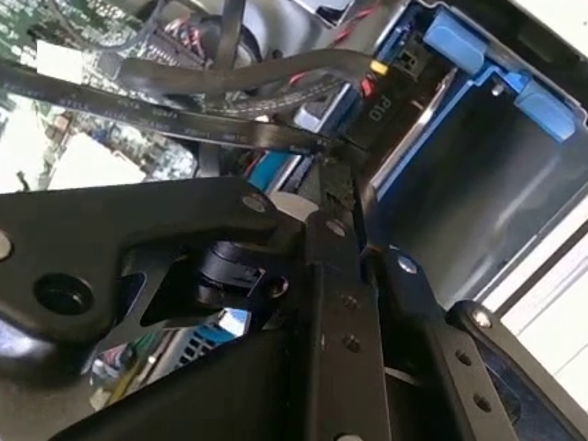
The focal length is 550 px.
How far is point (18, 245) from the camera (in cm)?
7.4
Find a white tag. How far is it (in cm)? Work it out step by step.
Position in the image: (58, 62)
Edge pixels: (38, 56), (83, 68)
Apparent size = √((83 − 38)² + (68 − 56)²) = 47 px
Actual size ≈ 2.5 cm
Distance = focal length × actual size ÷ apparent size = 550 × 2.5 ÷ 47 = 29.3 cm
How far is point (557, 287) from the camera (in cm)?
34.3
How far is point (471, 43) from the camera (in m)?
0.14
